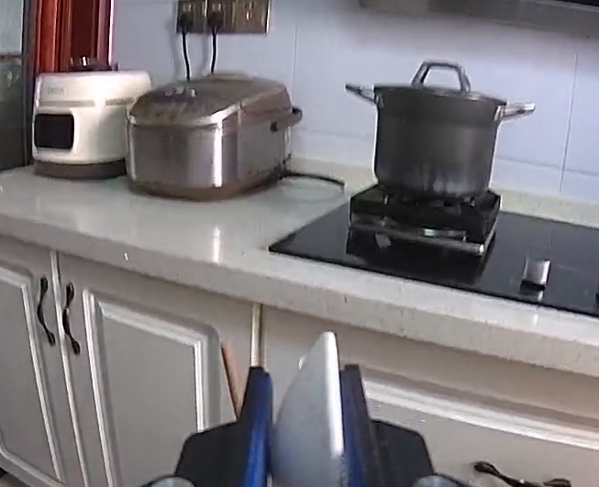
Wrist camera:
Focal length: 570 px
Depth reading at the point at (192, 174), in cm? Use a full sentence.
The point at (192, 174) is at a depth of 96.8 cm.
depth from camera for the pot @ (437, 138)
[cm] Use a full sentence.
From the viewpoint of this photo, the pot @ (437, 138) is 78.4 cm away.
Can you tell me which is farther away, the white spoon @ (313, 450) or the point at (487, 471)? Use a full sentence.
Comparing the white spoon @ (313, 450) with the point at (487, 471), the object at greater depth is the point at (487, 471).
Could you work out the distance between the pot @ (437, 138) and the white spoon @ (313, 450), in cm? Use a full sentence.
The vector from the pot @ (437, 138) to the white spoon @ (313, 450) has a length of 73.3 cm.
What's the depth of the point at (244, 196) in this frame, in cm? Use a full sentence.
The z-distance from the camera to the point at (244, 196) is 102.2 cm.
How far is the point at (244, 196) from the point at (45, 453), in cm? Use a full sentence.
The 3D distance between the point at (244, 196) and the point at (45, 453) comes to 69.9 cm.
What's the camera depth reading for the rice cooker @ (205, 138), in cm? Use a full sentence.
Along the camera's viewing axis, the rice cooker @ (205, 138) is 94.9 cm out.
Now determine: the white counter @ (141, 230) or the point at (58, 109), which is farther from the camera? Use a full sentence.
Between the point at (58, 109) and the white counter @ (141, 230), the one that lies farther from the camera is the point at (58, 109).
